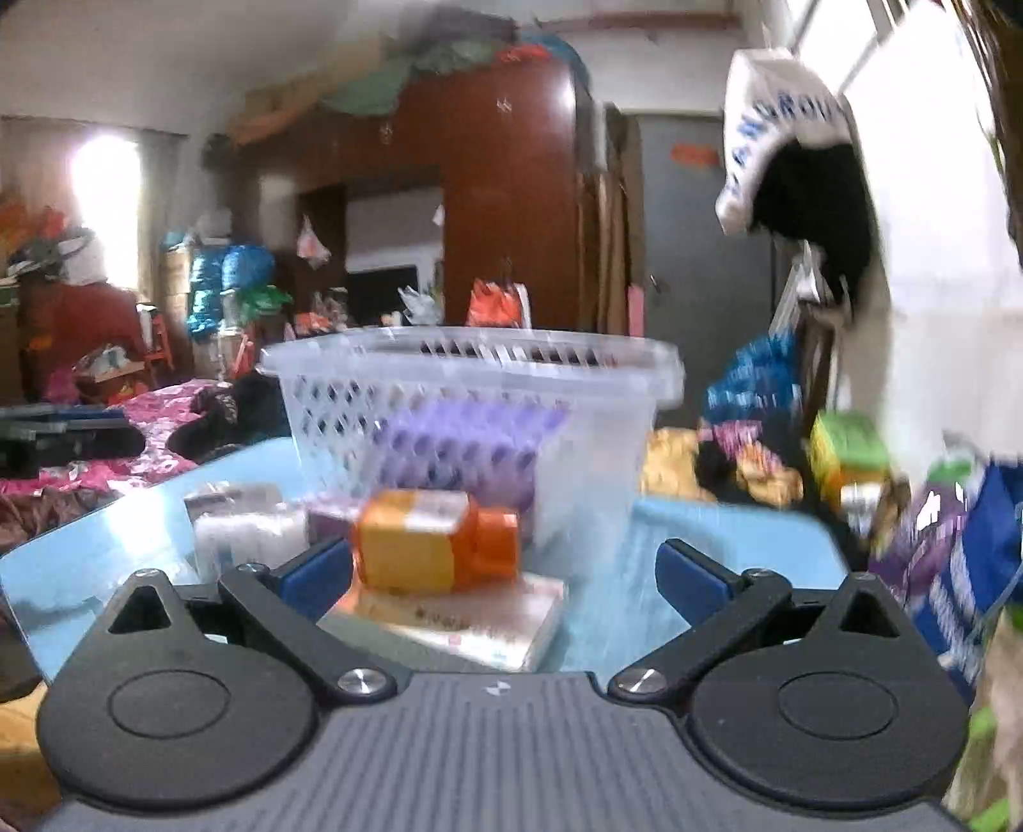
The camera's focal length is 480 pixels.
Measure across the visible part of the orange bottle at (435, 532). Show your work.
Physical size ~ 5.0 cm
Edges: (435, 491), (435, 593)
Apparent size = 593 - 491 = 102 px
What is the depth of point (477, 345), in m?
0.431
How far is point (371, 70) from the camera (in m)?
2.399
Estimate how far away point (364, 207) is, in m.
3.126
